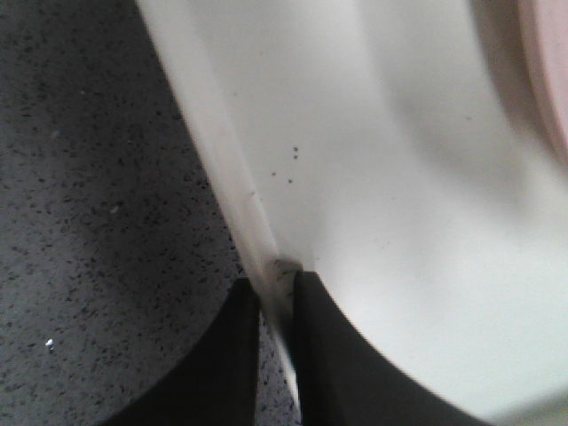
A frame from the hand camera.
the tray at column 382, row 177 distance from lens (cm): 13.3
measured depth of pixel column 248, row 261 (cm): 14.0
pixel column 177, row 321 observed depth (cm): 18.2
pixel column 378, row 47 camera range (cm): 12.4
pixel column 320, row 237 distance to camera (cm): 13.6
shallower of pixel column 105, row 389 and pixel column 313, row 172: pixel column 313, row 172
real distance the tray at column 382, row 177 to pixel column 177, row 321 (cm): 10.5
